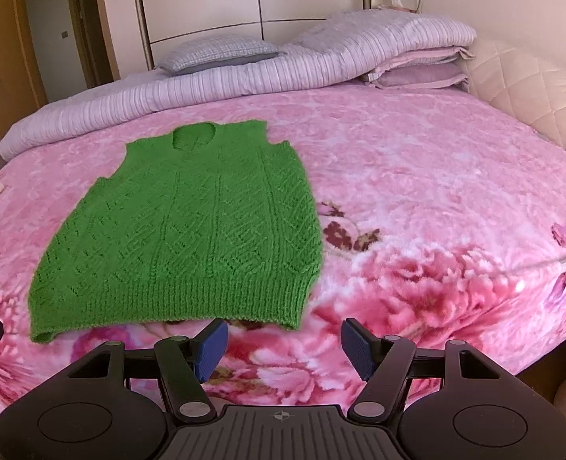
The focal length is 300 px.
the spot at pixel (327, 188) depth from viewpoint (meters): 0.423
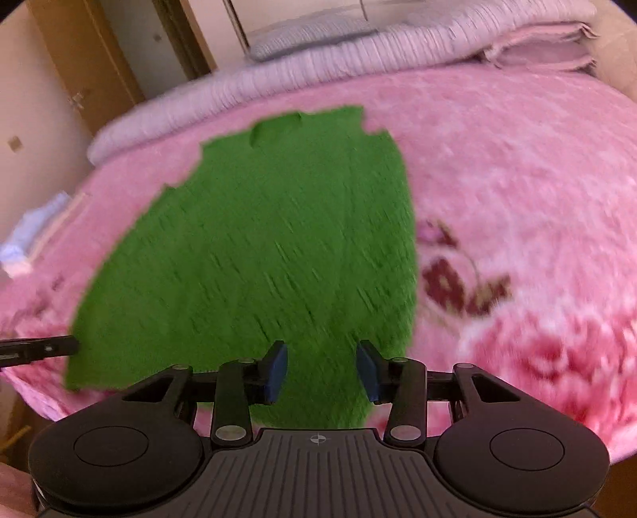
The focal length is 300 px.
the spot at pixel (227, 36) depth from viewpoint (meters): 1.294
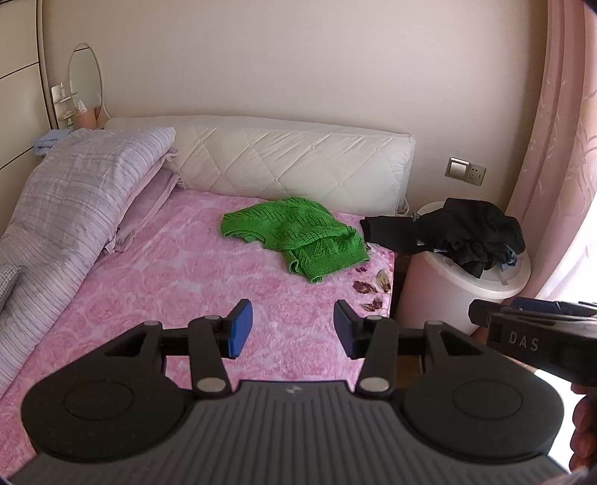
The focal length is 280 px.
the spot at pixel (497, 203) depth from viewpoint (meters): 1.007
